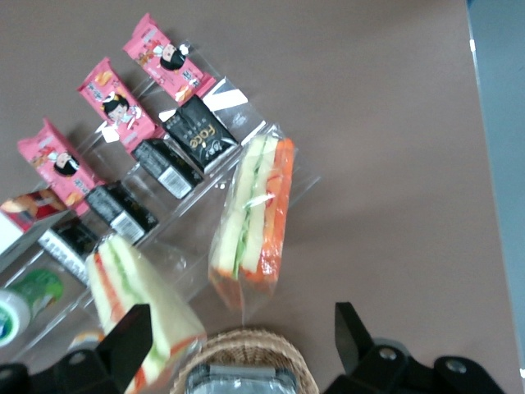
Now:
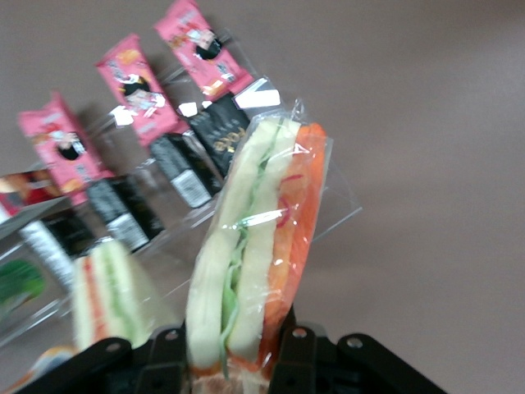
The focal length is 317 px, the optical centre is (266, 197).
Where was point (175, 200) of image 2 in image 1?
[163, 196]
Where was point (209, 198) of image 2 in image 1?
[191, 188]
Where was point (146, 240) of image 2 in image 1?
[144, 233]
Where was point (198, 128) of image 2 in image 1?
[173, 131]
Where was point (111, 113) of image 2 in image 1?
[98, 130]
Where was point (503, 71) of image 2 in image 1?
[438, 39]
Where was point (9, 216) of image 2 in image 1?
[23, 232]
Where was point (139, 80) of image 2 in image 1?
[115, 98]
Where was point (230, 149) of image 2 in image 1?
[203, 145]
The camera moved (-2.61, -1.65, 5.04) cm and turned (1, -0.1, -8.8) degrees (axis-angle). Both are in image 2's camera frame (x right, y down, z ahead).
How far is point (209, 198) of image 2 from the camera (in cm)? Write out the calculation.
In image 1: (191, 188)
Lens distortion: small
Corrected for the turn = (191, 188) rotated by (-1, 0.1, 8.8) degrees = (193, 182)
Shift in x = 193 - 209 = -16 px
Pixels from centre = 193 - 266 = -73 px
Depth = (focal length * move right - pixels from centre * move ahead) / shift = (317 * (-2.61) - (-73) * 5.04) / (-16) = (-827.37 - (-367.92)) / (-16) = -459.45 / (-16) = 28.7 cm
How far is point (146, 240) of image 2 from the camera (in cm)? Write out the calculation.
In image 1: (144, 233)
Lens distortion: small
Corrected for the turn = (144, 233) rotated by (-1, 0.1, 8.8) degrees = (140, 219)
Shift in y = 219 - 240 = -21 px
Pixels from centre = 219 - 197 = 22 px
Depth = (focal length * move down - pixels from centre * move ahead) / shift = (317 * (-1.65) - 22 * 5.04) / (-21) = (-523.05 - 110.88) / (-21) = -633.93 / (-21) = 30.2 cm
